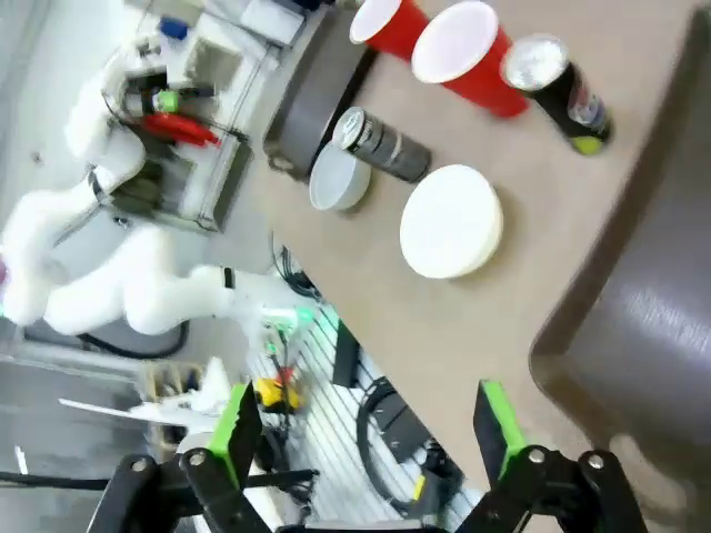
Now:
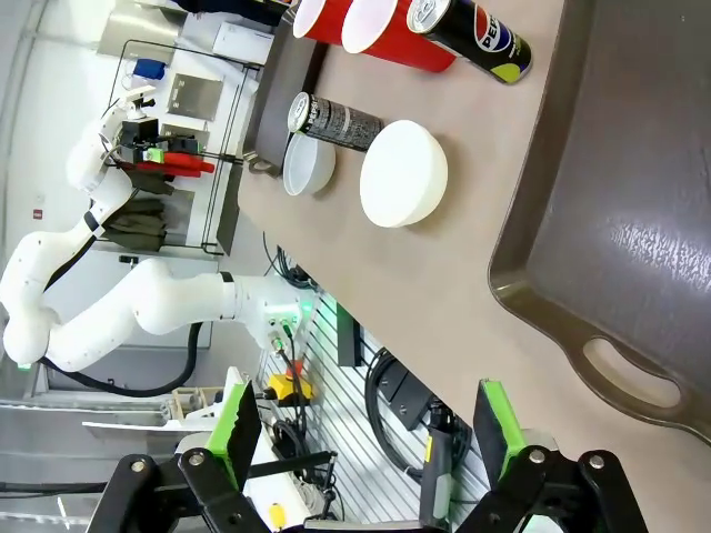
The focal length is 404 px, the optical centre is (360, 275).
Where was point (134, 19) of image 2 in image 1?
out of view
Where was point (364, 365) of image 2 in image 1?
[360, 389]
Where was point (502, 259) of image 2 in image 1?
[545, 343]
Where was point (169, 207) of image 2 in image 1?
[167, 172]
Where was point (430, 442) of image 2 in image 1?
[421, 481]
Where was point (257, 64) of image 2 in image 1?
[280, 43]
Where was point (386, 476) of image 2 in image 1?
[366, 501]
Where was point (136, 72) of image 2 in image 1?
[158, 29]
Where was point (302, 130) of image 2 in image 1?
[349, 149]
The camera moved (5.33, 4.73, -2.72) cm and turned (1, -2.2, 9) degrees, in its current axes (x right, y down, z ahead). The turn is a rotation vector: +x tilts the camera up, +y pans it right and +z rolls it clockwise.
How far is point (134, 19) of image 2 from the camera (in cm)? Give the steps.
Same point in image 1: out of view, so can't triangulate
Depth ≈ 318.3 cm
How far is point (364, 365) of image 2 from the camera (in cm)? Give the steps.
Same point in image 1: (360, 389)
Lens distortion: small
Corrected for the turn = (360, 389) rotated by (-1, 2.2, -9) degrees = (394, 394)
Shift in x = 394 − 364 = 30 px
Pixels from centre = 394 − 360 = 34 px
Depth = (focal length × move right − pixels from centre × move ahead) / shift = (404 × 5.33 − 34 × (-2.72)) / 30 = (2153.32 − (-92.48)) / 30 = 2245.8 / 30 = 74.9 cm
